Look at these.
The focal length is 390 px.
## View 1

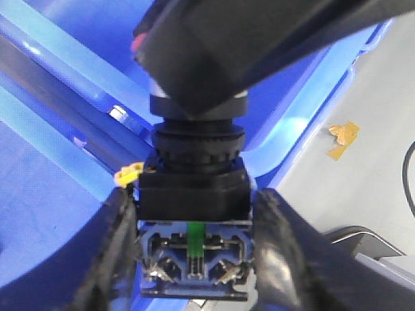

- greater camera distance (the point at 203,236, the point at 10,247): the point at 10,247
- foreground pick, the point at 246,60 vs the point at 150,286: the point at 246,60
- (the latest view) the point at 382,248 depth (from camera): 1.006 m
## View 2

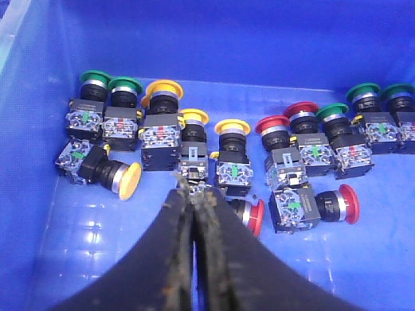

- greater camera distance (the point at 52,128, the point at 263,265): the point at 52,128
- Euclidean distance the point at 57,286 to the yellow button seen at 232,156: 0.199 m
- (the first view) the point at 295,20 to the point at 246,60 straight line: 0.013 m
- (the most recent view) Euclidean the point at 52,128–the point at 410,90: 0.394 m
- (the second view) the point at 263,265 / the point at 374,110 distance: 0.412 m
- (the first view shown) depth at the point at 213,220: 0.109 m
